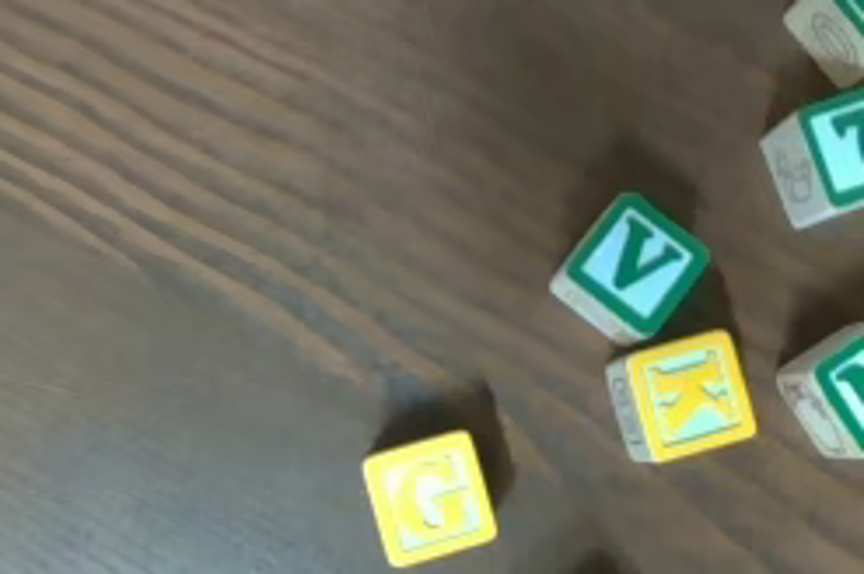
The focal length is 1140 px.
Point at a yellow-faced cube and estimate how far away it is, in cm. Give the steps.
Position in the image: (428, 498)
Endpoints: (374, 515), (485, 484)
Apparent size = sqrt((485 - 374)**2 + (515 - 484)**2) = 115 px
Real size ~ 3.1 cm
Distance from the camera = focal length * real size / apparent size = 1140 * 3.1 / 115 = 30.7 cm
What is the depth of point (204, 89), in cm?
34.3
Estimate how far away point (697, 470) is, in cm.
33.7
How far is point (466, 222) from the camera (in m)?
0.342
